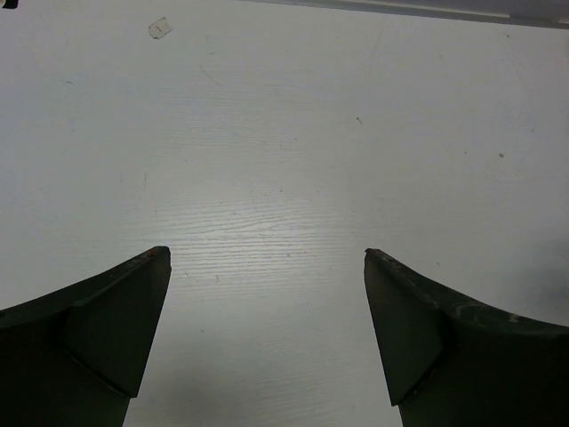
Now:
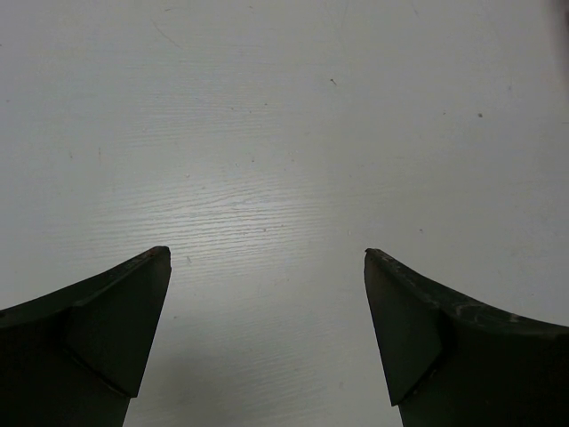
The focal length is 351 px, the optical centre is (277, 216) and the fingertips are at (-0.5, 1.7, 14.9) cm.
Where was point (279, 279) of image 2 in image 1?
[299, 302]
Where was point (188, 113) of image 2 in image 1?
[224, 145]
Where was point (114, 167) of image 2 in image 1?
[156, 191]
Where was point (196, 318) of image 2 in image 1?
[221, 333]
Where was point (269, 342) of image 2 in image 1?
[286, 361]
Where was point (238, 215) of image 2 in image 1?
[265, 240]
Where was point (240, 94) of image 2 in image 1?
[272, 129]
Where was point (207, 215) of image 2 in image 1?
[236, 239]
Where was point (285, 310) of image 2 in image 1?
[303, 331]
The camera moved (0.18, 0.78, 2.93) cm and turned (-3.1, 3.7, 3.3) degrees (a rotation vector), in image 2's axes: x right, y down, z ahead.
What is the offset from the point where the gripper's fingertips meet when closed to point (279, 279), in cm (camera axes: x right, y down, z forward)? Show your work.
Same point in image 1: (299, 302)
Lens distortion: small
Without the rotation = (299, 302) rotated by (3.1, -3.7, -3.3) degrees = (280, 281)
Parallax in y = 281 - 279 = 2 px, too small to triangulate
Depth ≈ 34.4 cm
Right of the camera = (x - centre x) · depth / focal length = (279 - 277) · 34.4 / 351 = 0.2 cm
Down from the camera = (y - centre y) · depth / focal length = (279 - 216) · 34.4 / 351 = 6.2 cm
Offset = (right, down, depth) - fingertips = (0.2, 6.2, 34.4) - (-0.5, 1.7, 14.9) = (0.7, 4.5, 19.5) cm
Between the fingers? no
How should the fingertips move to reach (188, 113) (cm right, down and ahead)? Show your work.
Same point in image 1: (224, 145)
Lens distortion: small
Without the rotation = (224, 145) rotated by (3.1, -3.7, -3.3) degrees = (195, 128)
Parallax in y = 128 - 113 = 15 px
Pixels from centre = 128 - 216 = -88 px
Depth = (focal length · move down - pixels from centre · move ahead) / parallax = (351 · 0.78 - (-88) · 2.93) / 15 = (273.78 - (-257.84)) / 15 = 531.62 / 15 = 35.4 cm
Right of the camera = (x - centre x) · depth / focal length = (188 - 277) · 35.4 / 351 = -9.0 cm
Down from the camera = (y - centre y) · depth / focal length = (113 - 216) · 35.4 / 351 = -10.4 cm
Offset = (right, down, depth) - fingertips = (-9.0, -10.4, 35.4) - (-0.5, 1.7, 14.9) = (-8.5, -12.1, 20.5) cm
Between the fingers? no
